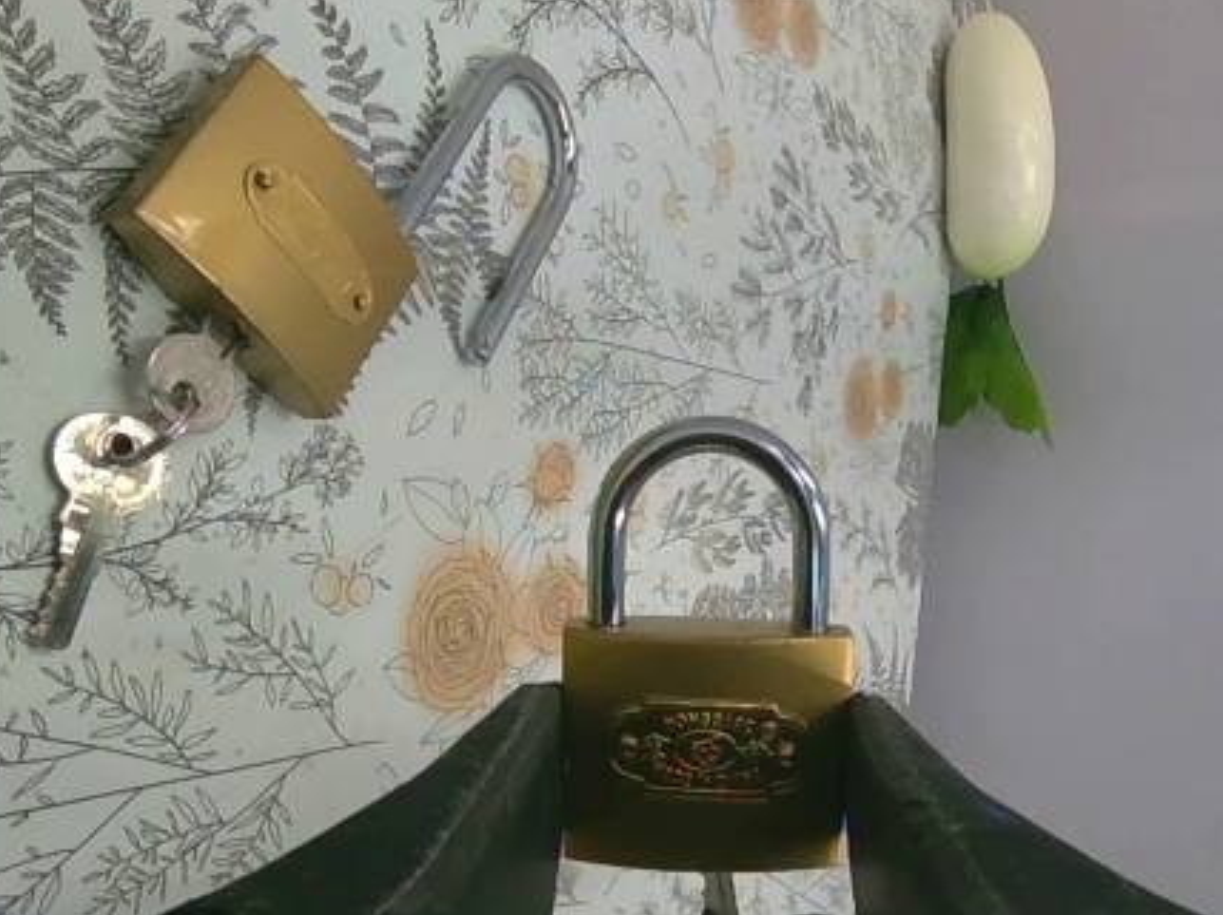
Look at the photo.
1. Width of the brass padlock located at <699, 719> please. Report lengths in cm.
3.5 centimeters, roughly.
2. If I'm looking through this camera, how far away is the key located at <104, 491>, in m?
That's 0.205 meters.
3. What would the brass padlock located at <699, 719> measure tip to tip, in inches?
I'd say 2.2 inches.
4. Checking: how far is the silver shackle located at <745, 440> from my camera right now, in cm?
Depth: 14.0 centimeters.
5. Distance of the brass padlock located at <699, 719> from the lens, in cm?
About 13.7 centimeters from the camera.
